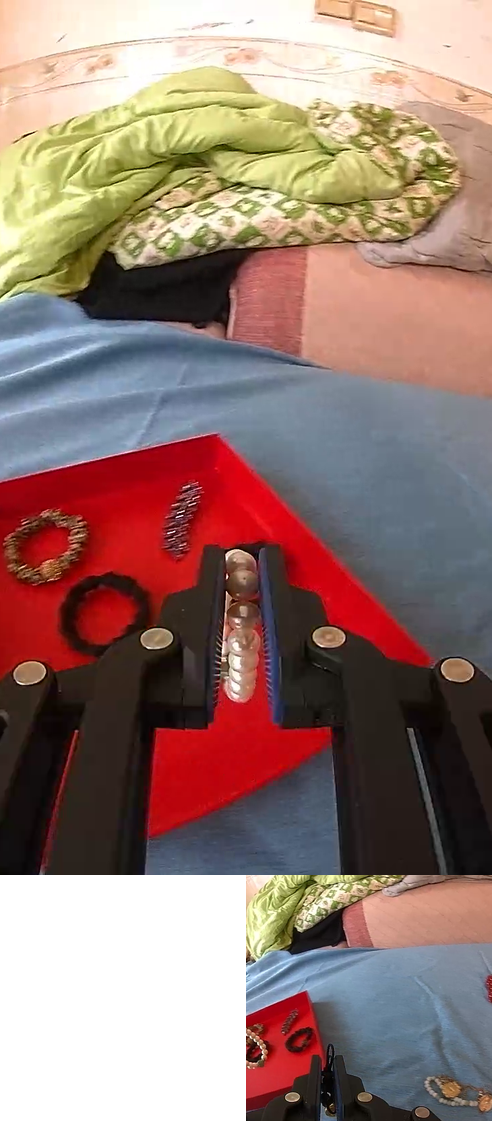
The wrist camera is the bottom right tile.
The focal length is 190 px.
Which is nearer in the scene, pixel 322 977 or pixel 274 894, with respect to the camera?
pixel 322 977

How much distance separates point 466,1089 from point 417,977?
0.26 metres

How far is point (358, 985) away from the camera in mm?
433

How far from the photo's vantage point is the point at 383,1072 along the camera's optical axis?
0.24 metres

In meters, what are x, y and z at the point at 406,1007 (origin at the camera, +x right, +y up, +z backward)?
(0.070, -0.016, -0.342)

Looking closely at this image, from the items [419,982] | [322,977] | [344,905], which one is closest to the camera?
[419,982]

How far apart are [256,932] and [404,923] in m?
0.59

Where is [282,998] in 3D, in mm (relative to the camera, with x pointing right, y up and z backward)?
(-233, 0, -466)

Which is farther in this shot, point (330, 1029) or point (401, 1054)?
point (330, 1029)

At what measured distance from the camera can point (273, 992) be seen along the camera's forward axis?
0.48 metres

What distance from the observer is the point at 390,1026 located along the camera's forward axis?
31.2 cm

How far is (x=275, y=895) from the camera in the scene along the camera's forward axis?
591mm

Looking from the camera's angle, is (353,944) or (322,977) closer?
(322,977)

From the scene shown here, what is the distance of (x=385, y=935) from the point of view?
22.98 inches

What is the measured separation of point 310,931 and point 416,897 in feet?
1.35

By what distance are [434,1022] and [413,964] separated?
20.0cm

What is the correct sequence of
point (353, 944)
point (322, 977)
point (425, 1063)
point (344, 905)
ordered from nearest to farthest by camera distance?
point (425, 1063)
point (322, 977)
point (344, 905)
point (353, 944)

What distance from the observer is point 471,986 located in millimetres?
342

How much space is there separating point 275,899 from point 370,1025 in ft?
2.07

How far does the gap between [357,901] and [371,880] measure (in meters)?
0.09

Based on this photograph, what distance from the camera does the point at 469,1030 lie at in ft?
0.87

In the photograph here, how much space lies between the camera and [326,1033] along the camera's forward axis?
33.0cm

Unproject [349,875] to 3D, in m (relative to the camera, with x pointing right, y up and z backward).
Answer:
(-0.039, 0.404, -0.517)
